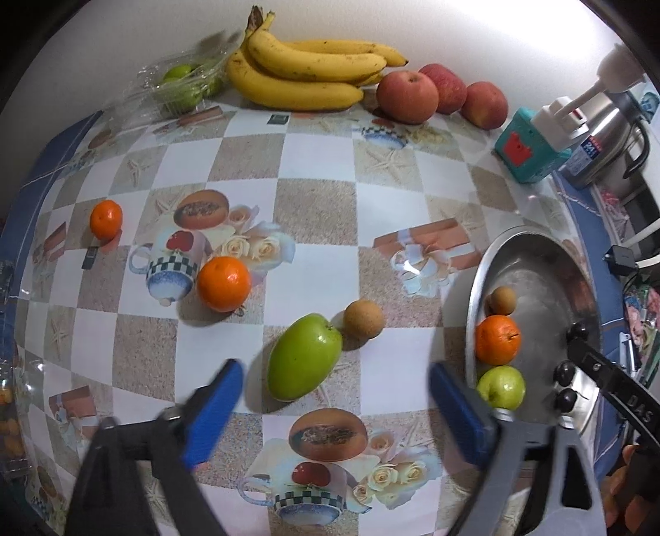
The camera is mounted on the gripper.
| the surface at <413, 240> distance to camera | 20 cm |
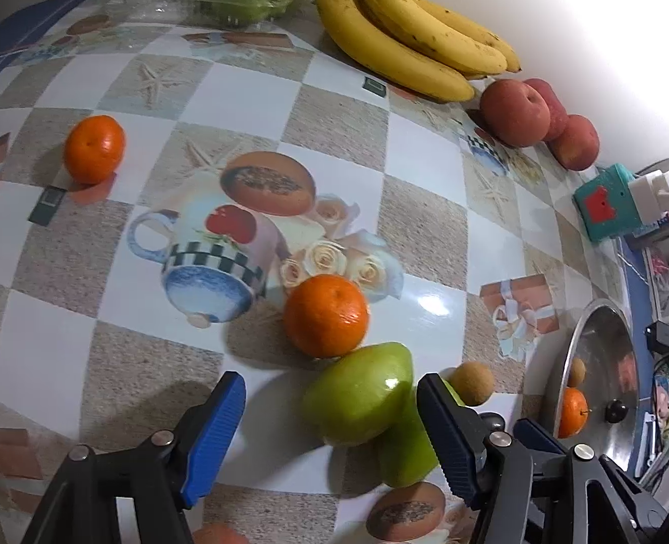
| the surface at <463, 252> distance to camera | 19 cm |
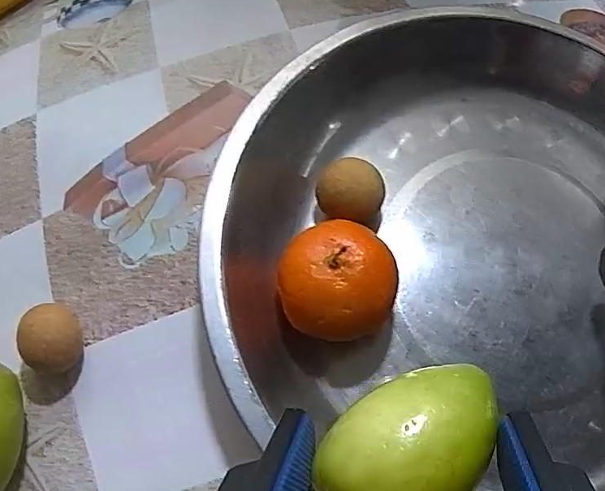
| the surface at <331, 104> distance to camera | 20 cm |
